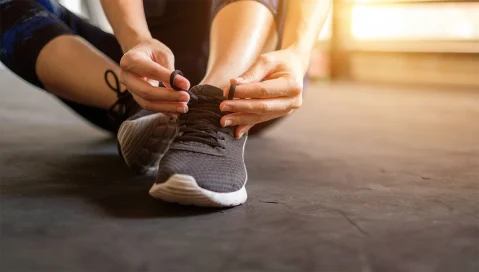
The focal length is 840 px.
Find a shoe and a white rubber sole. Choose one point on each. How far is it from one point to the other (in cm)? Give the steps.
Shoe: at (203, 157), depth ≈ 92.6 cm
White rubber sole: at (195, 193), depth ≈ 89.1 cm
Gap across the image ≈ 3.8 cm
Depth gap = 92.6 - 89.1 = 3.5 cm
Straight-line distance = sqrt(gap across the image^2 + depth gap^2) = sqrt(3.8^2 + 3.5^2) = 5.2 cm
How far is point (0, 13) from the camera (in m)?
1.20
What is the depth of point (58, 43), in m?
1.17
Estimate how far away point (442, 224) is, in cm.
88.0
